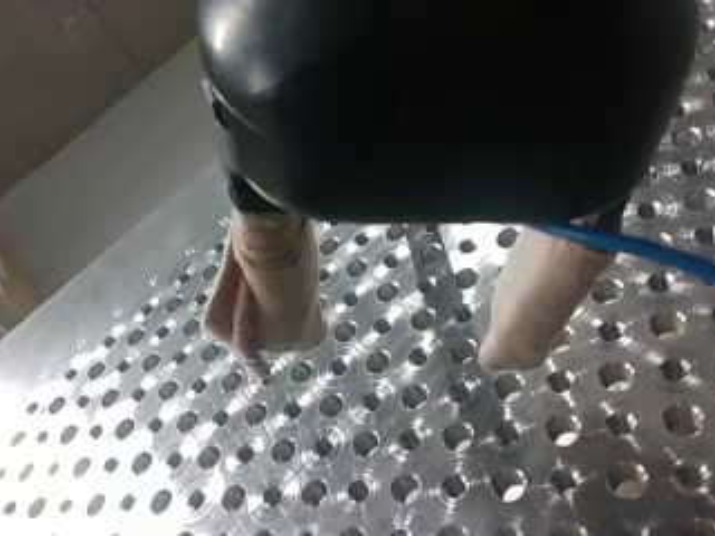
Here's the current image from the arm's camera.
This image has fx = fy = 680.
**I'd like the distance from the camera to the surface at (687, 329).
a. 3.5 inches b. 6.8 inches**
b

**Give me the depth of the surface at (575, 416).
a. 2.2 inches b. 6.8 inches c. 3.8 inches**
b

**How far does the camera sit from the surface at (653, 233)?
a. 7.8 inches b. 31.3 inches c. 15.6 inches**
a

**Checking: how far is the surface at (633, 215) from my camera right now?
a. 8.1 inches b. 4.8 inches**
a

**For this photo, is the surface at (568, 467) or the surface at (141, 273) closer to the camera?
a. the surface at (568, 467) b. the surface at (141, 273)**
a

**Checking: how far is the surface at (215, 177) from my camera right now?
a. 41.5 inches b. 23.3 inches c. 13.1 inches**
c

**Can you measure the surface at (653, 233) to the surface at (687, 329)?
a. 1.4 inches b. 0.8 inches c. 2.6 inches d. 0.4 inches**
a

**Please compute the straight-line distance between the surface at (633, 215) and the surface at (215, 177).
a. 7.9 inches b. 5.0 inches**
a

